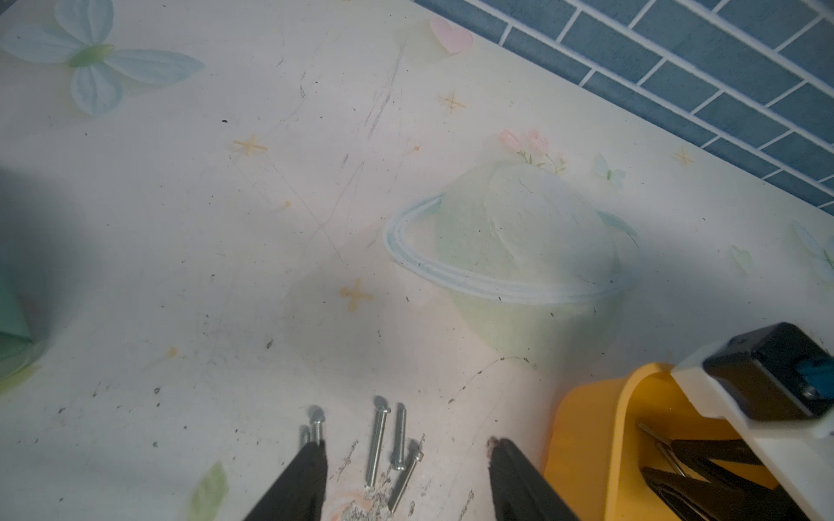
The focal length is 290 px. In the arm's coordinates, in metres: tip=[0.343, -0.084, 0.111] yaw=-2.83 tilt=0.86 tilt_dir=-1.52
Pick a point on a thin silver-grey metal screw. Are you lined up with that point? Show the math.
Thin silver-grey metal screw: at (383, 409)
Spot straight below the gripper: (361, 420)
Offset right in the picture ≈ 0.013 m
Offset up in the picture ≈ 0.005 m
Picture right, in the arm's axes = (cos(yaw), sin(yaw)) = (cos(-2.83), sin(-2.83)) = (-0.952, -0.307)
Picture up, in the arm's axes = (-sin(yaw), cos(yaw)) = (0.307, -0.952)
Move = offset right * picture right + offset up * picture up = 0.013 * (-0.952, -0.307) + 0.005 * (0.307, -0.952) = (-0.011, -0.009) m
Goal = tip + move = (0.343, -0.084) + (-0.011, -0.009) = (0.332, -0.093) m
Distance to move = sqrt((-0.011)^2 + (-0.009)^2) = 0.014 m
Lined up (within 0.02 m)? 0.014 < 0.02, so yes
